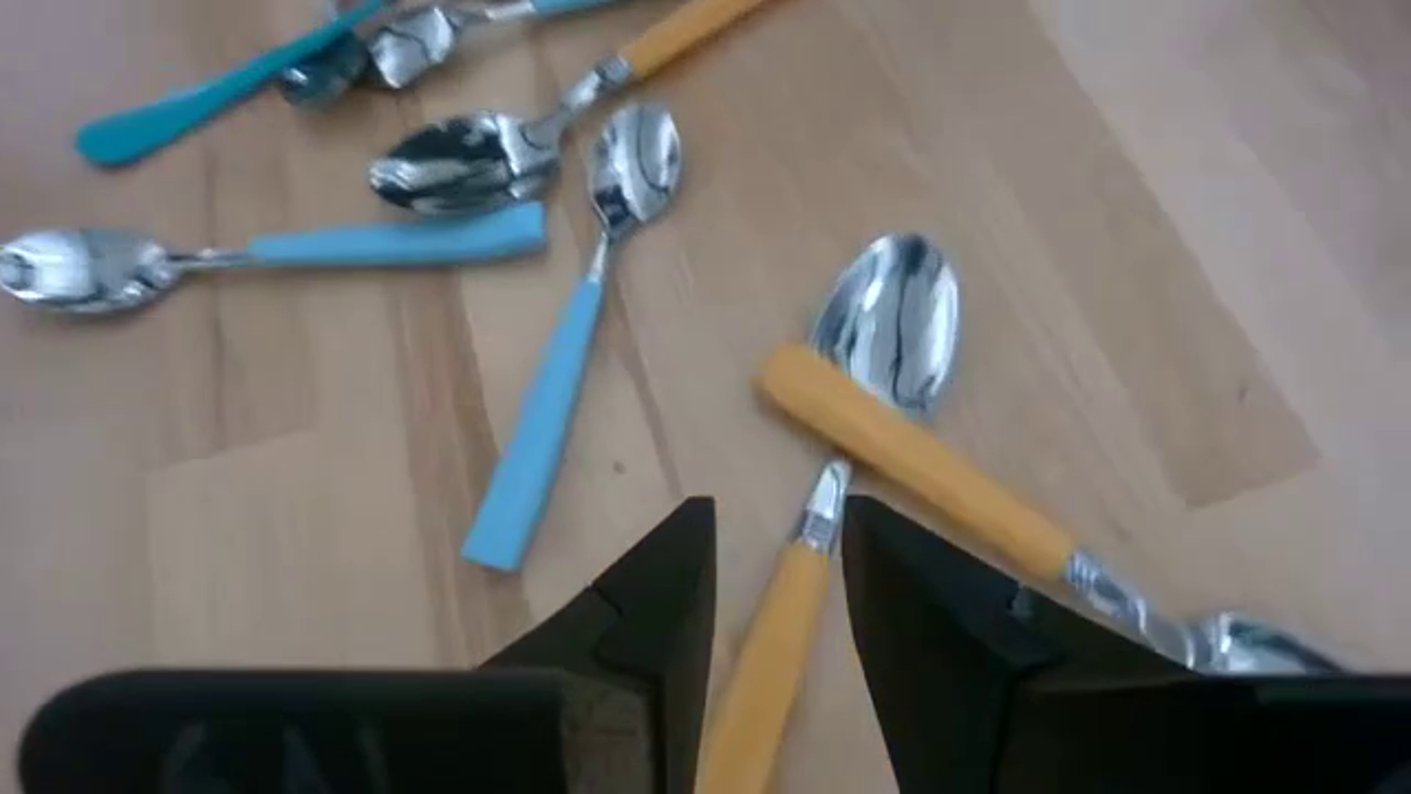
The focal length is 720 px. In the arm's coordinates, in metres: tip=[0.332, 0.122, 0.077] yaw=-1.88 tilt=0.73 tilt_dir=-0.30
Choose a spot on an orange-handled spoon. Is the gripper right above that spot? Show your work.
Orange-handled spoon: at (885, 331)
Going straight down, the gripper lands at: (754, 587)
Gap right in the image ≈ 0.038 m
Gap up in the image ≈ 0.069 m
Image right, in the arm's axes = (cos(yaw), sin(yaw)) = (cos(-1.88), sin(-1.88)) = (-0.304, -0.953)
Image up, in the arm's axes = (-sin(yaw), cos(yaw)) = (0.953, -0.304)
Move = gap right × image right + gap up × image up = 0.038 × (-0.304, -0.953) + 0.069 × (0.953, -0.304) = (0.054, -0.057) m
Target = tip + move = (0.332, 0.122) + (0.054, -0.057) = (0.386, 0.065) m
Distance to move = √(0.054² + (-0.057)²) = 0.079 m
Lined up (within 0.02 m)? 0.079 ≥ 0.02, so no
